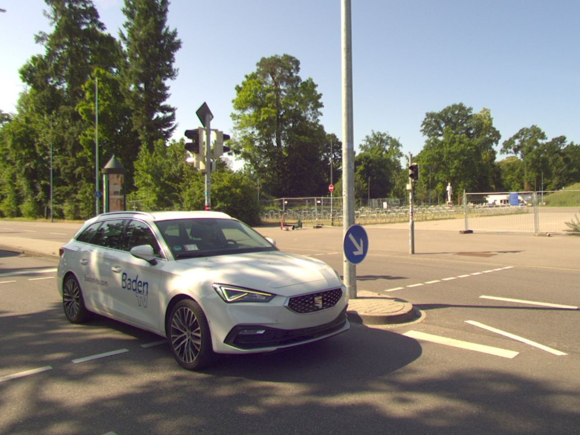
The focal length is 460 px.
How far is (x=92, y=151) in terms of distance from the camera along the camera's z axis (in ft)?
161

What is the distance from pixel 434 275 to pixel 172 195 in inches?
1154

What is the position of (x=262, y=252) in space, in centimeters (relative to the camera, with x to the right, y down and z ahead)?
(-31, 39, 535)

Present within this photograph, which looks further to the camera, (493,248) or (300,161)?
(300,161)

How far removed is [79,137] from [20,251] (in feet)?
122

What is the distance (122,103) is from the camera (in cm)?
4821

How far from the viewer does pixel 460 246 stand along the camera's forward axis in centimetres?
1735

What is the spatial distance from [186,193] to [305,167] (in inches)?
1120

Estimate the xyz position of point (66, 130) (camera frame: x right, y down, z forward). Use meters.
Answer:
(-25.44, -9.67, 53.50)

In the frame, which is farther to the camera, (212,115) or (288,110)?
(288,110)

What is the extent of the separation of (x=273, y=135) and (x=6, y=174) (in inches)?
1750

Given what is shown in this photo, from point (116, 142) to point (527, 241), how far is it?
1801 inches

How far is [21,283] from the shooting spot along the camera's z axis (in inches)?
374

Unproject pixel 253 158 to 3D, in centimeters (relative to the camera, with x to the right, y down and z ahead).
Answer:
(-496, -792, 6315)

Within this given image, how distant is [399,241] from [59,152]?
5139 cm

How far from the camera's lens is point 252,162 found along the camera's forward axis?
2384 inches

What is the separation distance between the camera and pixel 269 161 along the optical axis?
64055mm

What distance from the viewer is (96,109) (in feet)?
159

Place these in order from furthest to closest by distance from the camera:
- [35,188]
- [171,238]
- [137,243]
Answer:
[35,188], [171,238], [137,243]

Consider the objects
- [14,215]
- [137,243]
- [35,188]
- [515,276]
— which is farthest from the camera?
[14,215]

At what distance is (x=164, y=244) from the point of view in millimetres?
6336

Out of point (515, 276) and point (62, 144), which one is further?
point (62, 144)

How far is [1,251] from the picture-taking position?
17405 millimetres
